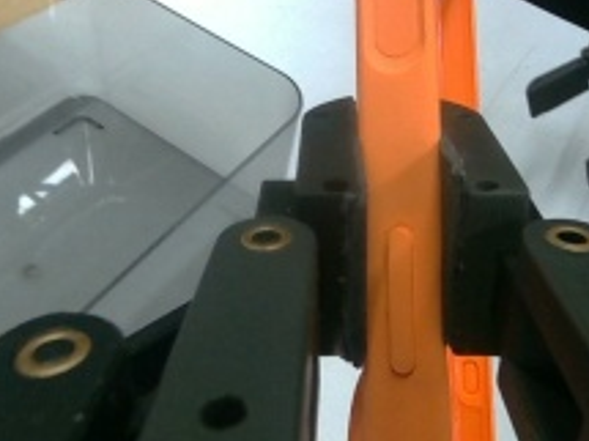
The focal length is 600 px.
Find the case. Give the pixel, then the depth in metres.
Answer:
(409,80), 0.095 metres

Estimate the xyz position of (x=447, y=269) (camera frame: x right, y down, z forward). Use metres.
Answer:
(0.022, 0.007, 0.085)

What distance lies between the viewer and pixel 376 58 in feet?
0.315

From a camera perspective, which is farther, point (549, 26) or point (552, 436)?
point (549, 26)

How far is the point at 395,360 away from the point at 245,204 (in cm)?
19.3

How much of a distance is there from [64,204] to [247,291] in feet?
0.973

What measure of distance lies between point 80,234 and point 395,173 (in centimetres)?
27.0

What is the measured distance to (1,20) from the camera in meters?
0.321

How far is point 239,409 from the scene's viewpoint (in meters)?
0.054

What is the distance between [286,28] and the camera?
458 mm

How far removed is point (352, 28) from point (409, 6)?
0.394 meters

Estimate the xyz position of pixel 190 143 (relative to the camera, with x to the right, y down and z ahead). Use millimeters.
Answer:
(-62, -47, 365)

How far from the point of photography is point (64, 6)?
336mm

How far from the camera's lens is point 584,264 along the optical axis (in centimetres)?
7.0

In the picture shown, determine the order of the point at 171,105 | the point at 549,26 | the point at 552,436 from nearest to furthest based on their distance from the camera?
1. the point at 552,436
2. the point at 171,105
3. the point at 549,26

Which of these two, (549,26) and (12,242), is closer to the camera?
(12,242)

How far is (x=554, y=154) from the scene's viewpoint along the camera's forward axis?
414mm

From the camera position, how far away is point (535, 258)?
0.071m
